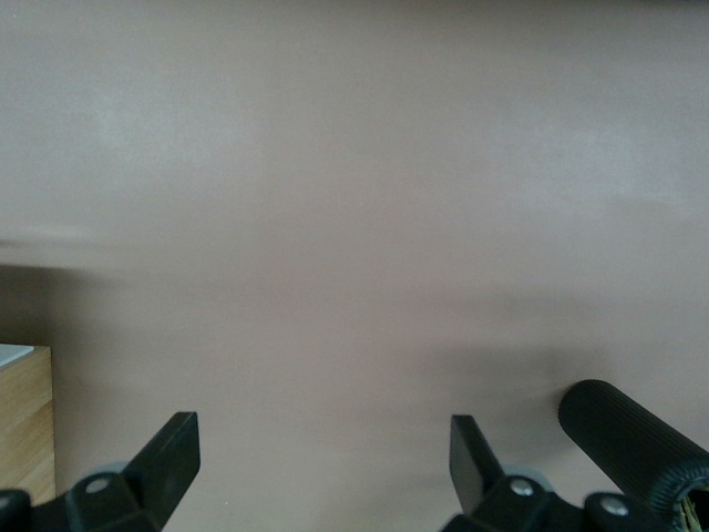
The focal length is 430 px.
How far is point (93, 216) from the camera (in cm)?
53.4
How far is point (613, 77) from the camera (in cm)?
53.5
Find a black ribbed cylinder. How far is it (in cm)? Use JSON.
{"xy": [654, 462], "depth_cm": 44.4}
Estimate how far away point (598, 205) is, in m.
0.562
